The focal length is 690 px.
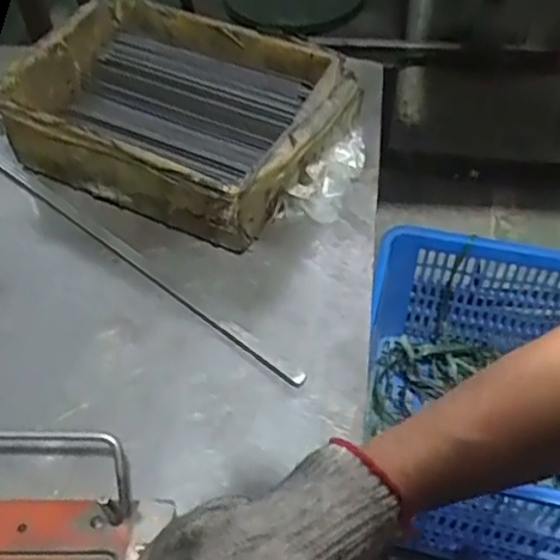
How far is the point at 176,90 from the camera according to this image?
0.623 m

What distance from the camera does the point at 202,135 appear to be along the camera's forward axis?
0.599m

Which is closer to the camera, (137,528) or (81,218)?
(137,528)

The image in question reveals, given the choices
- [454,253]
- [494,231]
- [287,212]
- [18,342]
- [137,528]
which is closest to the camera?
[137,528]

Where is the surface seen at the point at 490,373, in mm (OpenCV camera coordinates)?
(107, 48, 351)

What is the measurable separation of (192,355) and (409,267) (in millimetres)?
755

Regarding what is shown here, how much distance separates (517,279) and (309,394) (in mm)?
745

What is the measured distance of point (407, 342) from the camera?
1.251 meters

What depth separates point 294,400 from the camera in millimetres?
460

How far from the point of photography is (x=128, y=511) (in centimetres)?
39.7

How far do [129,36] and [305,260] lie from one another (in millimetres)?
296

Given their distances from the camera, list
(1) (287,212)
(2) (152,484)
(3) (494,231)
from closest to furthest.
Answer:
(2) (152,484) → (1) (287,212) → (3) (494,231)

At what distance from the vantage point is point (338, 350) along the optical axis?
0.483 m

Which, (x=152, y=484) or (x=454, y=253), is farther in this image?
(x=454, y=253)

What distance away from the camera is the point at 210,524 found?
0.301 metres

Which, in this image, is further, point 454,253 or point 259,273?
point 454,253

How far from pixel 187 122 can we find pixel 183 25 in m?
0.101

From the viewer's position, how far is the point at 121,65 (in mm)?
640

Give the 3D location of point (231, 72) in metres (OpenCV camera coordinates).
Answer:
(-0.044, -0.187, 0.621)

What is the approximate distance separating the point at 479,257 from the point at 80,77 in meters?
0.697

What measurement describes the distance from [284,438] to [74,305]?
188mm

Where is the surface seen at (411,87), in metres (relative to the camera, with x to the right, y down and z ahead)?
(0.341, -0.500, 1.792)

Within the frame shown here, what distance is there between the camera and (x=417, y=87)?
1832 millimetres
